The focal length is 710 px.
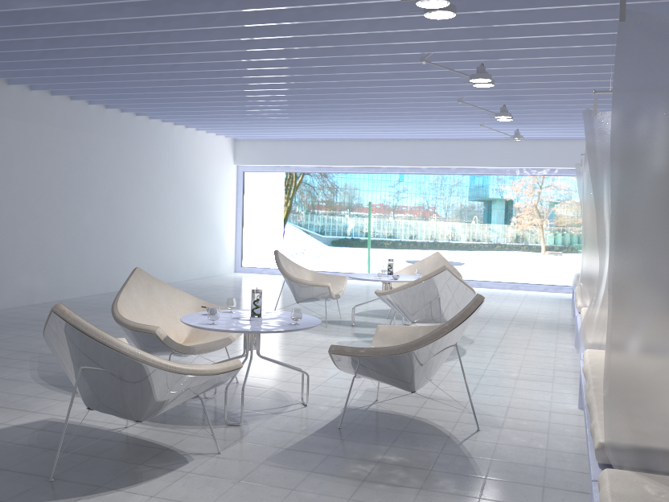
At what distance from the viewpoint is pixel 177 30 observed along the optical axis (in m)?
5.51

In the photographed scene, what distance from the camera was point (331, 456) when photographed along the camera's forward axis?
11.3 feet

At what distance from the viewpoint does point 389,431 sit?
387 cm

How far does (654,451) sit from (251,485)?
1.60m

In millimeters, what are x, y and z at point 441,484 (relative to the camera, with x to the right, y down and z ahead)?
(471, 1025, 3127)

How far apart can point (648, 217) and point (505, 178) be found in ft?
37.2

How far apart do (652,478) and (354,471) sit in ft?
4.67

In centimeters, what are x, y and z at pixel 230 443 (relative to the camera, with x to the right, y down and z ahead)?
(-52, 97, 357)

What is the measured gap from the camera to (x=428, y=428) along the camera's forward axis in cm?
395

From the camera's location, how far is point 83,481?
3.01 m

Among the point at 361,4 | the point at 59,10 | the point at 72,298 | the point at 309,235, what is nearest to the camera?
the point at 361,4

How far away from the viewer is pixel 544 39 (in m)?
5.36

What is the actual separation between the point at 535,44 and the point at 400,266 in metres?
8.87

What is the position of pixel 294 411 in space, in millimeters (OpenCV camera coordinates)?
(-235, 946, 4189)

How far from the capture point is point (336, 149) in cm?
1250

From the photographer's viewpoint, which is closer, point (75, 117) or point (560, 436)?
point (560, 436)

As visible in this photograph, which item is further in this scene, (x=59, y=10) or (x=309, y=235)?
(x=309, y=235)

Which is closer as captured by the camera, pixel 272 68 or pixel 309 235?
pixel 272 68

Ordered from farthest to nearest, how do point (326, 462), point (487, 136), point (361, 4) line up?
point (487, 136)
point (361, 4)
point (326, 462)

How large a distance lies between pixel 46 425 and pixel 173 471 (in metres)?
1.01

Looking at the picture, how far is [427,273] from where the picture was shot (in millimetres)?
8433

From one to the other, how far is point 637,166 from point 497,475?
1.63m

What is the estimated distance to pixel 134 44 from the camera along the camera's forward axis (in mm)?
5644
